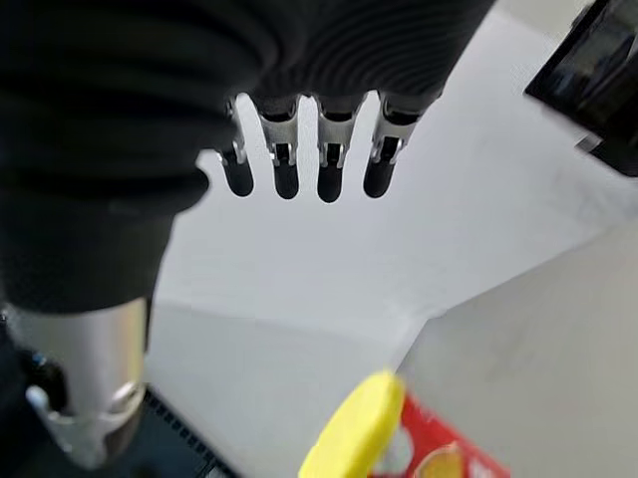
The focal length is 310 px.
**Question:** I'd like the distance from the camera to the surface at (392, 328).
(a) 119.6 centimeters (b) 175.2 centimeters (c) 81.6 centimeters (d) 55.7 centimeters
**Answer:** c

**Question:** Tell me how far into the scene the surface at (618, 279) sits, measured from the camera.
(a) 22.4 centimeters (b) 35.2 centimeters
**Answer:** b

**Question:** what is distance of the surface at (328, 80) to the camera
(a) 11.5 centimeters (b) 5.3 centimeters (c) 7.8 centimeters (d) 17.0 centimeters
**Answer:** c

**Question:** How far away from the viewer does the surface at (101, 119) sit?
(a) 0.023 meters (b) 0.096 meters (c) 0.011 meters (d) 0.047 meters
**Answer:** d

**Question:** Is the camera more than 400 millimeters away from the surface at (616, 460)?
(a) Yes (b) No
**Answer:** b

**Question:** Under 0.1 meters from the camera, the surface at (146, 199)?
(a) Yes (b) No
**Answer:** a

